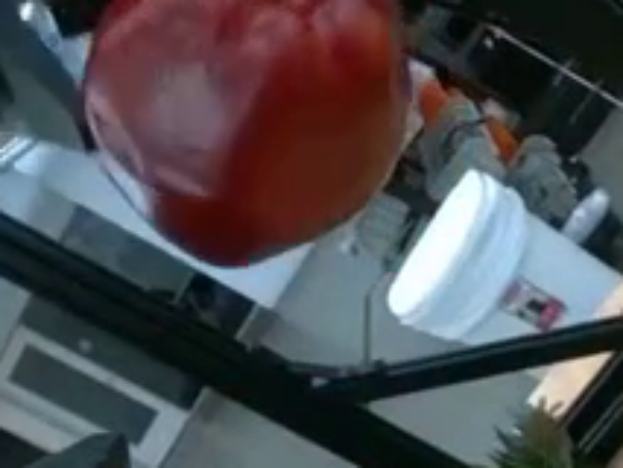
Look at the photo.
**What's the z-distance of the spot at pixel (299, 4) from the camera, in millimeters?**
198 millimeters

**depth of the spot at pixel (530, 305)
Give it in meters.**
2.409 meters

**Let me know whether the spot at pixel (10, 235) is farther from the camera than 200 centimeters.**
Nope

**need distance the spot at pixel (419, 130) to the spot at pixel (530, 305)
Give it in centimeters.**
79.1 centimeters

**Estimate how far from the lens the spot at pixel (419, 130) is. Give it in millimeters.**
2974 millimeters

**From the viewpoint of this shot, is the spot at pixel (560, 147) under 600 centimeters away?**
Yep

